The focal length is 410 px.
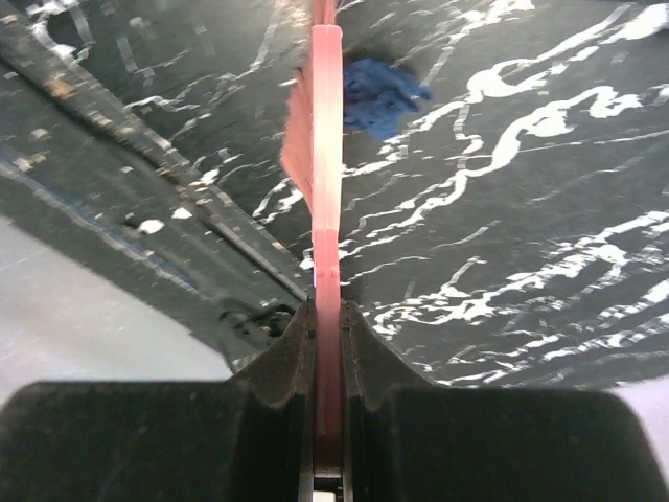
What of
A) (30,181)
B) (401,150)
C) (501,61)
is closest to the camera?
(501,61)

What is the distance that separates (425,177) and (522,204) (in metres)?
0.073

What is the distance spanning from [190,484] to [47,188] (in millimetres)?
326

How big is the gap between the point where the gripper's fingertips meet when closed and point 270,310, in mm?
247

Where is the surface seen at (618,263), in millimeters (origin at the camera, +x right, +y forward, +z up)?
(226, 323, -6)

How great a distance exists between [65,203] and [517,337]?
412 mm

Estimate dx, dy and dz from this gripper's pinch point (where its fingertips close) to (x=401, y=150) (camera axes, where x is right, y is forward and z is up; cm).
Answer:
(4.3, 10.5, 8.5)

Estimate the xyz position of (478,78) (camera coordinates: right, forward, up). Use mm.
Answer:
(77, 220, 95)

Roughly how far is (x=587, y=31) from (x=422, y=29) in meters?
0.082

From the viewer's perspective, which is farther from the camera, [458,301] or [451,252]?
[458,301]

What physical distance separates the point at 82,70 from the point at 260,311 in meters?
0.236

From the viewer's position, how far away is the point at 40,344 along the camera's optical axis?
1.437 feet

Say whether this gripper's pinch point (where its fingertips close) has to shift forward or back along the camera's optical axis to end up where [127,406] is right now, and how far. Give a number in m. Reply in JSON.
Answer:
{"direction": "back", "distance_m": 0.116}

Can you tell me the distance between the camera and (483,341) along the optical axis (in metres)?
0.413

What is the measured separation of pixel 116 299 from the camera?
1.233ft

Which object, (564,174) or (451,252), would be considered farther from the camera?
(451,252)

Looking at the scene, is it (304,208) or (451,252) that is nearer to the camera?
(304,208)

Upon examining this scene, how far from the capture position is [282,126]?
0.244 metres

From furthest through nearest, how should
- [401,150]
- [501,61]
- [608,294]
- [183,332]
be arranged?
1. [183,332]
2. [608,294]
3. [401,150]
4. [501,61]

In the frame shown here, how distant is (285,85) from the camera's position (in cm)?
22.6

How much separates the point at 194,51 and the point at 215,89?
0.022 meters

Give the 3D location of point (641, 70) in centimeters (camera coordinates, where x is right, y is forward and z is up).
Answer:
(16.2, 21.4, 9.8)

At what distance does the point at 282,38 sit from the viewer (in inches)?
8.18

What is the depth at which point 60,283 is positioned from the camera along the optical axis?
1.184 feet

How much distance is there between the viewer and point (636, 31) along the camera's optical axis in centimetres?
20.1

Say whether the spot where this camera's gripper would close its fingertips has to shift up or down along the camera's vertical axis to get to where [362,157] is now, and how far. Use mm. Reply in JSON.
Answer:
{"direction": "up", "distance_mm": 81}

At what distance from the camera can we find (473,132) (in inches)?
9.60
